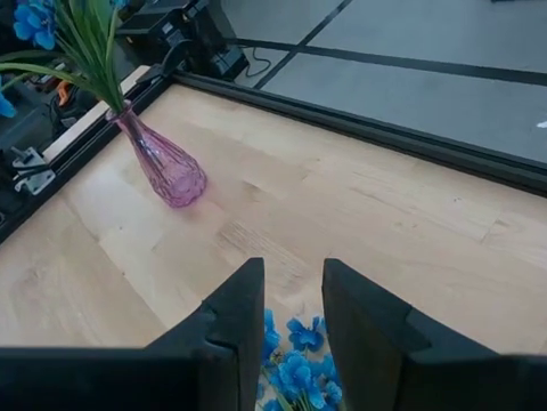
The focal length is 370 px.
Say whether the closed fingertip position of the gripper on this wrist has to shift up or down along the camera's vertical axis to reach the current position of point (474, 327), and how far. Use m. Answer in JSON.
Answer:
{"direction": "down", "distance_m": 0.072}

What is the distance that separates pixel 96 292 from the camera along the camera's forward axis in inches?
18.00

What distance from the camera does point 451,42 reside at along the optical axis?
1863 mm

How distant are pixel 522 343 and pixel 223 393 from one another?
0.291m

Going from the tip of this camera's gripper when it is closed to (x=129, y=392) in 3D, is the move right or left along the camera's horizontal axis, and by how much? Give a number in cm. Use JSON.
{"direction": "left", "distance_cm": 2.1}

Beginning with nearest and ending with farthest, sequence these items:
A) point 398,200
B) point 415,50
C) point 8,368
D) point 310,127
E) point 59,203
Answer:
point 8,368 → point 398,200 → point 310,127 → point 59,203 → point 415,50

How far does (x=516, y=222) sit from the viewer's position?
0.311m

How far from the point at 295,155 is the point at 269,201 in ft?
0.238

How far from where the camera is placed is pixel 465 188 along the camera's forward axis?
34.8 centimetres

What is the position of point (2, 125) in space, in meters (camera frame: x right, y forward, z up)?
(-1.983, 2.598, 0.589)

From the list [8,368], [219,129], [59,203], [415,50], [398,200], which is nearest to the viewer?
[8,368]

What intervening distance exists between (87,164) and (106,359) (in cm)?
72.9

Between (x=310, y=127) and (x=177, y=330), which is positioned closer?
(x=177, y=330)

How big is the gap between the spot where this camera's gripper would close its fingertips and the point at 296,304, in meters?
0.245

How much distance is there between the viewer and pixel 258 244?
403 millimetres

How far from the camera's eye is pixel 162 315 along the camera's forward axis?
0.395 m

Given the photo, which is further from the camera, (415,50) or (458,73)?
(415,50)

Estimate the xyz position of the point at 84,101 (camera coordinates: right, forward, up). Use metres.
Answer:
(-0.898, 1.708, 0.496)

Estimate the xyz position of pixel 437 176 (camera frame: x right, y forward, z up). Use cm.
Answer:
(16.2, 36.7, 2.9)

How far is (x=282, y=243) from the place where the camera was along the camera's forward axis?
392 millimetres

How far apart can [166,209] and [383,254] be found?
29.9 cm

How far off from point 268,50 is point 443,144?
2456 millimetres

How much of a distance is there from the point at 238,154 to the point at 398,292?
29.0 centimetres

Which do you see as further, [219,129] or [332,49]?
[332,49]

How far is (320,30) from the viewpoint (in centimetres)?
246.8

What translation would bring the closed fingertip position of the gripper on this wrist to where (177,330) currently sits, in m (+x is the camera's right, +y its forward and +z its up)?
(-0.024, -0.047, -0.002)

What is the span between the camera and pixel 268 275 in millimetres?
373
